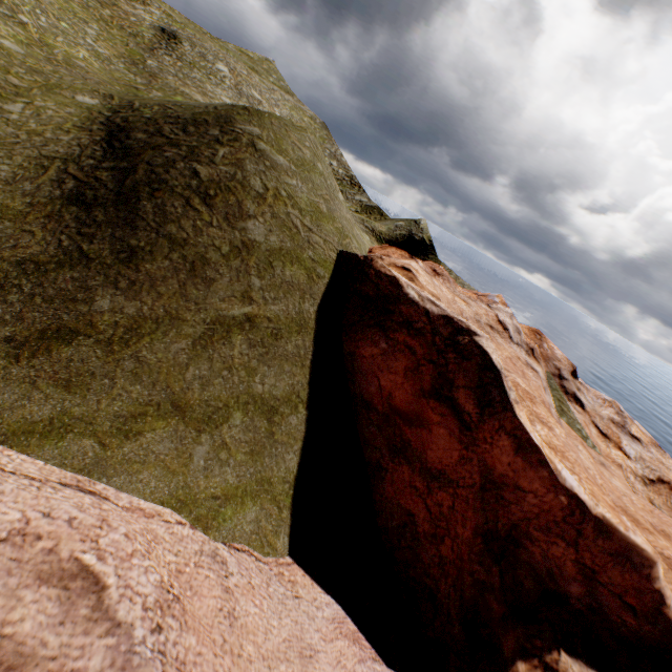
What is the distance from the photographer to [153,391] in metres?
12.5

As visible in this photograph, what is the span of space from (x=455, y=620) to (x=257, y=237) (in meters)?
18.9

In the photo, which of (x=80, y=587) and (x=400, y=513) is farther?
(x=400, y=513)

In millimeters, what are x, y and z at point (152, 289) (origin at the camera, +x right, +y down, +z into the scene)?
(-7498, -1912, 13750)

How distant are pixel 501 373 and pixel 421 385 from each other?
3.70 m

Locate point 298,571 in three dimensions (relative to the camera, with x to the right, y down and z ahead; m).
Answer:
(-1.41, 8.94, 12.74)

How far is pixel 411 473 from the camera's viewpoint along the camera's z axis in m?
16.2

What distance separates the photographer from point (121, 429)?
37.7 feet

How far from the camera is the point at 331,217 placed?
21125 millimetres

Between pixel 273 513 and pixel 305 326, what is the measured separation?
8.63 metres

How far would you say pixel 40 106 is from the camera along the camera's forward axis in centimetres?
1789

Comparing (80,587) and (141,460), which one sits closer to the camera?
(80,587)

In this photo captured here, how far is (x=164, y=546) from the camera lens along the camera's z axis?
33.2 feet

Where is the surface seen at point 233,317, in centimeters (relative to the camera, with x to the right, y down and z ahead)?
(-462, -83, 1515)

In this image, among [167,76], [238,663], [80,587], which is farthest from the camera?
[167,76]

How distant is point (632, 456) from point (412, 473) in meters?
25.2

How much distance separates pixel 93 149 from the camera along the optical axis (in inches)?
651

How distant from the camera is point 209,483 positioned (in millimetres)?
12352

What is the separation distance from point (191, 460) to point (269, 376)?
15.3 feet

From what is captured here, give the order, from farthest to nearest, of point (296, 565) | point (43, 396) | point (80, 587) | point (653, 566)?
point (653, 566), point (296, 565), point (43, 396), point (80, 587)

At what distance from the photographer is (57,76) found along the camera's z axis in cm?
2111

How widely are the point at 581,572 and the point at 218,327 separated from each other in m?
19.3

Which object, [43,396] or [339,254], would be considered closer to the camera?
[43,396]
